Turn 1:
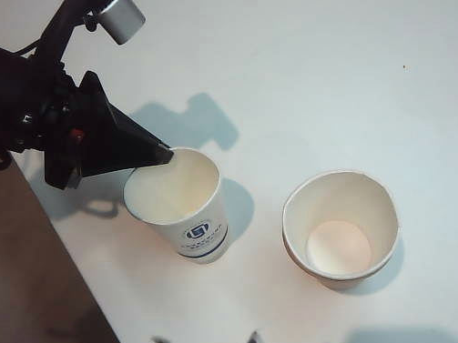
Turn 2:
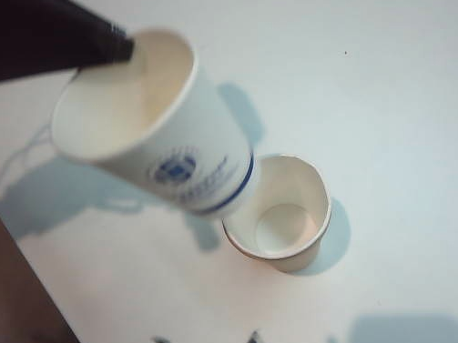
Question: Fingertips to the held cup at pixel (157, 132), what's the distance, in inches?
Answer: approx. 3.4 in

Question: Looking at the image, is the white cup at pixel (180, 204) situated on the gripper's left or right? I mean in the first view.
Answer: left

